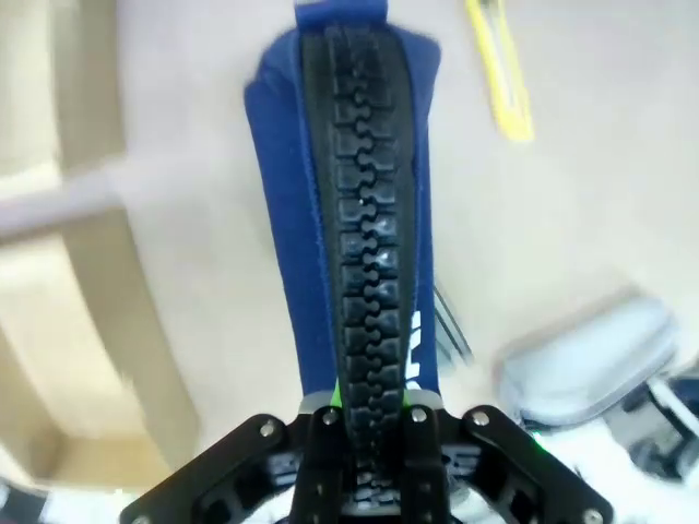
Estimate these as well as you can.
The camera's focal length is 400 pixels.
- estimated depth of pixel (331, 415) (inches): 5.1
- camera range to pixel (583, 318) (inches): 13.8
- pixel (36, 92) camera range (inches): 5.7
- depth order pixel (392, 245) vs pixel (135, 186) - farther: pixel (135, 186)
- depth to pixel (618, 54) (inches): 9.5
